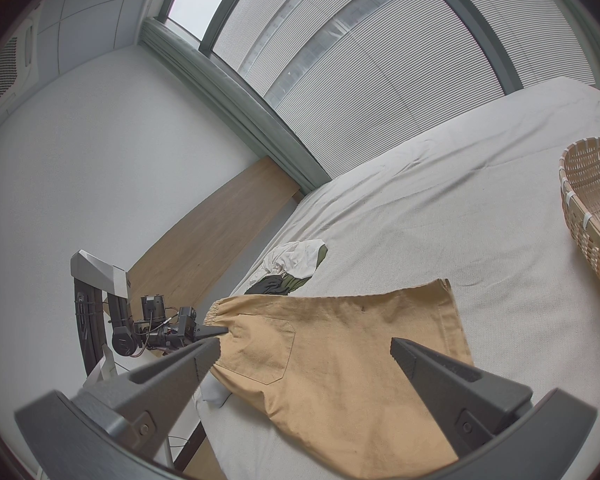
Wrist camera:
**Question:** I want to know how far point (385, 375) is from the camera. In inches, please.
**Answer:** about 7.0 inches

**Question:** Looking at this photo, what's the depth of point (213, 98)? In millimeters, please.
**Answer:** about 1151 millimeters

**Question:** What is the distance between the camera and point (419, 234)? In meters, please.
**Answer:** about 0.327 meters

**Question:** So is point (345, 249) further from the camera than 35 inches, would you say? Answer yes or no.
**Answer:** no

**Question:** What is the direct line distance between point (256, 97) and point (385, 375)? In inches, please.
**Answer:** about 65.4 inches

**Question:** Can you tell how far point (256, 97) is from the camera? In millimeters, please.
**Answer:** about 1169 millimeters

